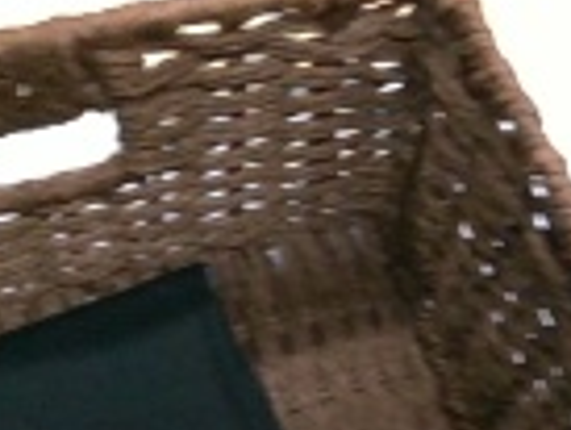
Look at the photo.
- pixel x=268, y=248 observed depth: 31.7 centimeters
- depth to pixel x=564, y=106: 37.5 centimeters
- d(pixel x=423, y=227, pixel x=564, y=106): 12.8 centimeters
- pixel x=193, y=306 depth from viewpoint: 29.0 centimeters
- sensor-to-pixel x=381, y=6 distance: 24.0 centimeters
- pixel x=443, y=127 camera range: 24.7 centimeters
